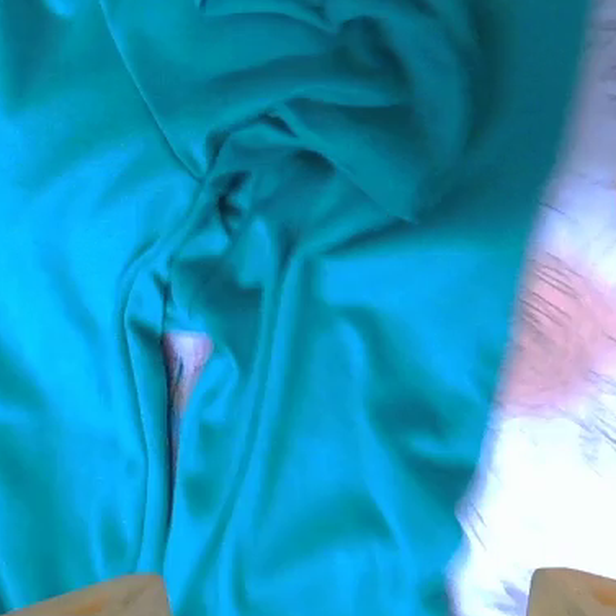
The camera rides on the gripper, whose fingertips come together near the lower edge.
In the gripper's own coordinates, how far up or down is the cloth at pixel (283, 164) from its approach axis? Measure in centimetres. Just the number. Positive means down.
-4.4
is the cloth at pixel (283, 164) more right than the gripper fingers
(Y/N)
N
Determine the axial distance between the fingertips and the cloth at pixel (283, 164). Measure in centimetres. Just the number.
12.6
